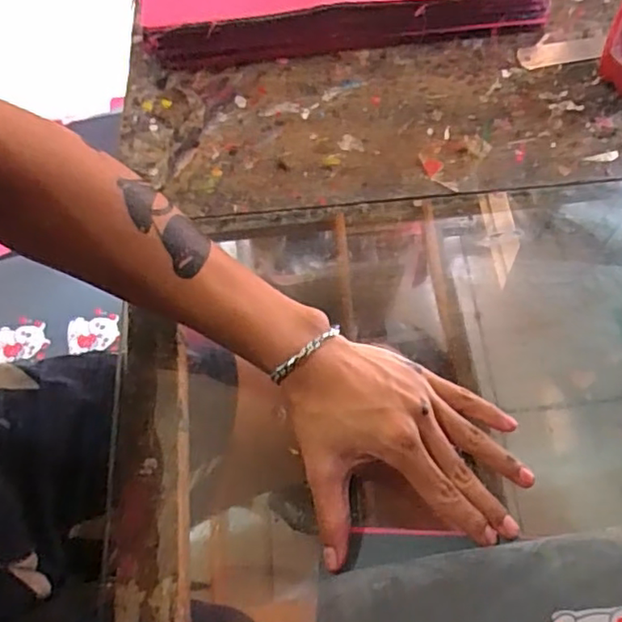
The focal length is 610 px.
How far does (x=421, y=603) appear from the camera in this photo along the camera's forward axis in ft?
1.133

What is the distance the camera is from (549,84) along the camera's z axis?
0.526m

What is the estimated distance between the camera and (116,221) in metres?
0.366

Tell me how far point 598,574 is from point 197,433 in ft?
1.036

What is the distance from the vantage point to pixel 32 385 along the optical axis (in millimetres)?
493

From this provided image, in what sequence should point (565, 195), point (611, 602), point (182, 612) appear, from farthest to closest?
point (565, 195)
point (182, 612)
point (611, 602)

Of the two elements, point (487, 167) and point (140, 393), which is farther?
point (487, 167)

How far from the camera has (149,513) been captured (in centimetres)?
40.5

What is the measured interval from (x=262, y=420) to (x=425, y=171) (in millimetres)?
245

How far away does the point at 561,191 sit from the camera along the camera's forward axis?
48.1cm

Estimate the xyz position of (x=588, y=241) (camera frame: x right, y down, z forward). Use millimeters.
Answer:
(220, -55, 459)

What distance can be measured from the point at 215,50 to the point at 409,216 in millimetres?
240

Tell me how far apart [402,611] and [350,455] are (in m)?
0.092

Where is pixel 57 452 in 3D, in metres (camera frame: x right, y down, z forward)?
(-0.183, 0.104, 0.475)

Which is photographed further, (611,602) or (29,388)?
(29,388)

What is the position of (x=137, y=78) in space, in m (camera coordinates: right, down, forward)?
(-0.151, -0.207, 0.563)

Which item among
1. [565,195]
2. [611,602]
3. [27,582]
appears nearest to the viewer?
[611,602]

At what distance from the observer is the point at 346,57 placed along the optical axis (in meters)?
0.560

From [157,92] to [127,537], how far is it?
369 mm

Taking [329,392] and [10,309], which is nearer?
[329,392]

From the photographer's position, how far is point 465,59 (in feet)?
1.799

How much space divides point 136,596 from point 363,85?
0.435 metres

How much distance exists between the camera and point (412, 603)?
34.6 cm
